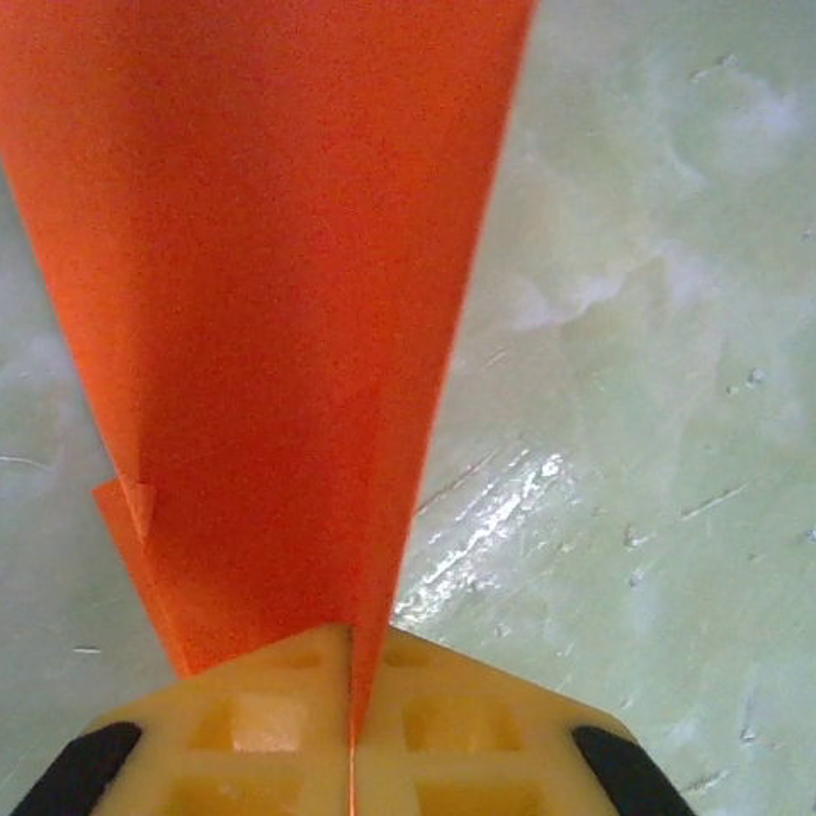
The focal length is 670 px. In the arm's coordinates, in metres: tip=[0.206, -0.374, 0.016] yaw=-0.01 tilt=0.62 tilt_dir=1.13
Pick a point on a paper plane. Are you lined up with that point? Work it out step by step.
Paper plane: at (260, 306)
Where the gripper would land if lowered straight down: (346, 610)
Error right in the image ~ -0.014 m
Error up in the image ~ 0.044 m
Image right, in the arm's axes = (cos(yaw), sin(yaw)) = (cos(-0.01), sin(-0.01)) = (1.000, -0.010)
Image up, in the arm's axes = (-sin(yaw), cos(yaw)) = (0.010, 1.000)
Move = error right * image right + error up * image up = -0.014 * (1.000, -0.010) + 0.044 * (0.010, 1.000) = (-0.014, 0.044) m
Target = tip + move = (0.206, -0.374) + (-0.014, 0.044) = (0.192, -0.330) m
Distance to move = sqrt((-0.014)**2 + 0.044**2) = 0.046 m
Lined up (within 0.02 m)? 0.046 >= 0.02, so no
